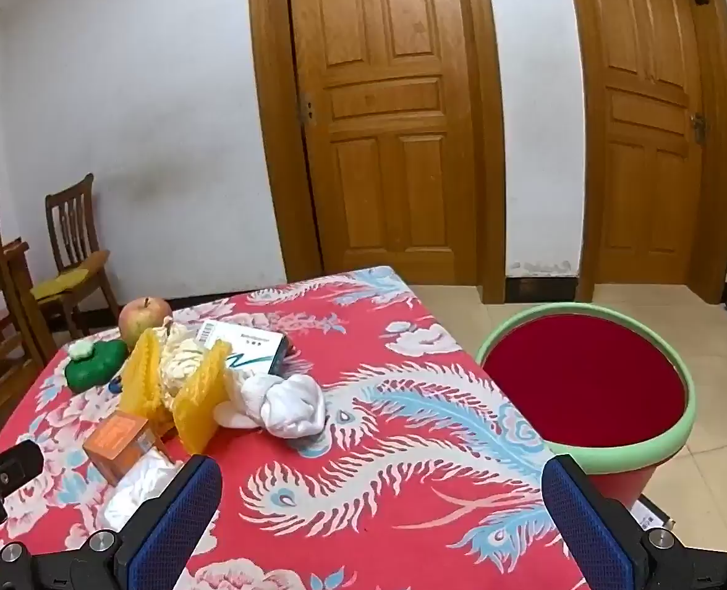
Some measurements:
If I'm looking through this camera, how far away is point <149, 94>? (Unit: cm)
Close to 143.5 centimetres.

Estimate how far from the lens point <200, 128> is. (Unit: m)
Roughly 1.499 metres from the viewpoint.

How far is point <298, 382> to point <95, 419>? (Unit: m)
Around 0.239 metres, point to point.

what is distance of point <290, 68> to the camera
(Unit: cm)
Roughly 154.6 centimetres.

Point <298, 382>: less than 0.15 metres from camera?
no

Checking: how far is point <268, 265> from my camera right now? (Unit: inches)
Looks like 68.5 inches.

